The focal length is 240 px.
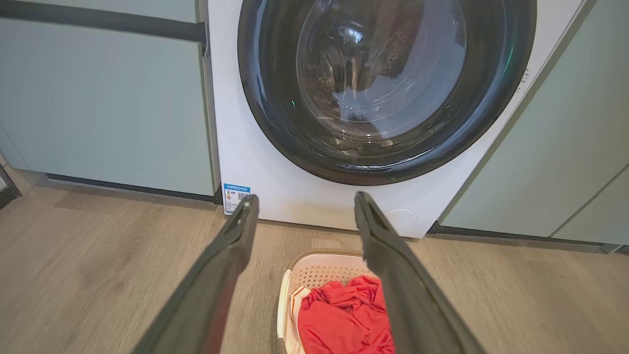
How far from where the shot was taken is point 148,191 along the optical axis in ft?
2.19

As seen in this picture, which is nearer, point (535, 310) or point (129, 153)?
point (129, 153)

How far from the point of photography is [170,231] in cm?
65.2

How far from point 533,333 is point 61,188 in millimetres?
1396

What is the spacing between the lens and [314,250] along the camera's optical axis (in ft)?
1.61

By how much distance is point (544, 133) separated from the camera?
528 mm

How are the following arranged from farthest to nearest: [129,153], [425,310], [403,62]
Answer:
1. [129,153]
2. [403,62]
3. [425,310]

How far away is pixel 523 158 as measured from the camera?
569 millimetres

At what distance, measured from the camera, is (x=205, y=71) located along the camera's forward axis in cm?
44.8

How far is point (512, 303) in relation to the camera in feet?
2.12

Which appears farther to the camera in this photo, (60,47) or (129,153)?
(129,153)

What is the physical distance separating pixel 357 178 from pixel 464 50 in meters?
0.31

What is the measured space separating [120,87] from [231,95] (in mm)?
227

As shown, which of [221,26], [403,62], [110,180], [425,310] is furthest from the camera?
[110,180]

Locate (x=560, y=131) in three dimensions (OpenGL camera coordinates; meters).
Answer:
(0.565, 0.089, -0.525)

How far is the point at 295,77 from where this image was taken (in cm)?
45.5

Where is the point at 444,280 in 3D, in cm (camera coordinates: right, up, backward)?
(37.2, -31.4, -67.3)

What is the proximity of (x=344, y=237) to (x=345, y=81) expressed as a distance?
0.46 metres

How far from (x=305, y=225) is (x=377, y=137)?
364 millimetres

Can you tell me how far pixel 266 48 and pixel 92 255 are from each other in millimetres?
637

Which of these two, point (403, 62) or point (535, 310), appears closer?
point (403, 62)

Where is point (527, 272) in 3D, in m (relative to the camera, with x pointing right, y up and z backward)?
(0.689, -0.329, -0.743)

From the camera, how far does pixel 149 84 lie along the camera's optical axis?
0.46 m
